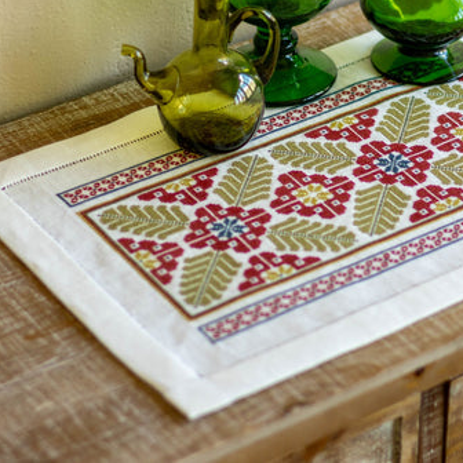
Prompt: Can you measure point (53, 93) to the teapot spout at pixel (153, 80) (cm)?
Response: Straight line: 18.5cm.

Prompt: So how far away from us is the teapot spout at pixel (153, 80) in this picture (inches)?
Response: 59.6in, roughly.

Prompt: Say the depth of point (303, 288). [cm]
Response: It's 142.5cm away.

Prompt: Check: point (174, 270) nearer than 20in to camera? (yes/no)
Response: no

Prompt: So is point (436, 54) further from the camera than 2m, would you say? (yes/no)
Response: no

